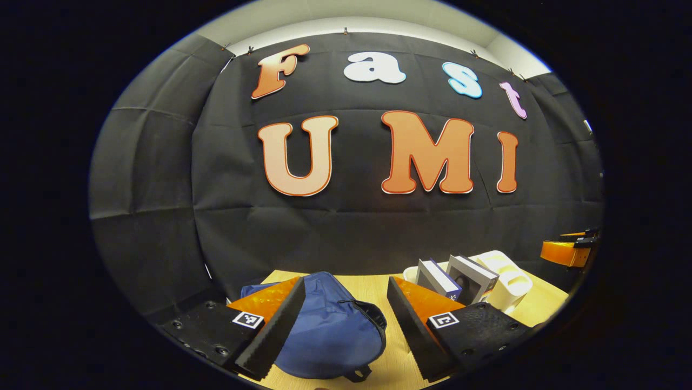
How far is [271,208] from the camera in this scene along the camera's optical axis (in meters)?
0.624

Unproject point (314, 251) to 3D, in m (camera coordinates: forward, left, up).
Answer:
(0.659, 0.125, -0.240)

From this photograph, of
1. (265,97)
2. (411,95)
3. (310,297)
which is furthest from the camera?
(265,97)

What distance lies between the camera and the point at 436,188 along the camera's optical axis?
561 mm

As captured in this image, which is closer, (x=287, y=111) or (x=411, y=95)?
(x=411, y=95)

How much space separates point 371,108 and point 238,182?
58.5 cm

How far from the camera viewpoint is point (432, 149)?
1.697 feet

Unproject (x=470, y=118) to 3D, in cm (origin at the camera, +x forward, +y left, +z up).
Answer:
(47.2, -48.7, 35.6)

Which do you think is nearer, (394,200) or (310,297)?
(310,297)

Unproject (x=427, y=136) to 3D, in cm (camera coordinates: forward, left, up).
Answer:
(50.6, -28.0, 23.9)

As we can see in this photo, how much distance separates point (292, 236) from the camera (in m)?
0.647

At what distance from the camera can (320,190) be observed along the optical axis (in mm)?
590

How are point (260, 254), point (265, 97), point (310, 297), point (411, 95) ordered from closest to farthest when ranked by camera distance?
point (310, 297)
point (411, 95)
point (265, 97)
point (260, 254)

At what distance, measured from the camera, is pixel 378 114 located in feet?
1.680

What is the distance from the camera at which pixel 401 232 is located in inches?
24.25

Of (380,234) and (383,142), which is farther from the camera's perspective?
(380,234)

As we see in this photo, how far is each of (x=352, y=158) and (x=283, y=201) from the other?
31.1 cm

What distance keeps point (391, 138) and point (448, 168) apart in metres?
0.241

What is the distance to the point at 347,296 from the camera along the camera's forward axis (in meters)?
0.410

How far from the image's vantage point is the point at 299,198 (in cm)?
60.7

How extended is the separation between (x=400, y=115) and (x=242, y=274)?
982 millimetres

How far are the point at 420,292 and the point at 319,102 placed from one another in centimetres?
63.9

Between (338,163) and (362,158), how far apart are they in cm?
8.2
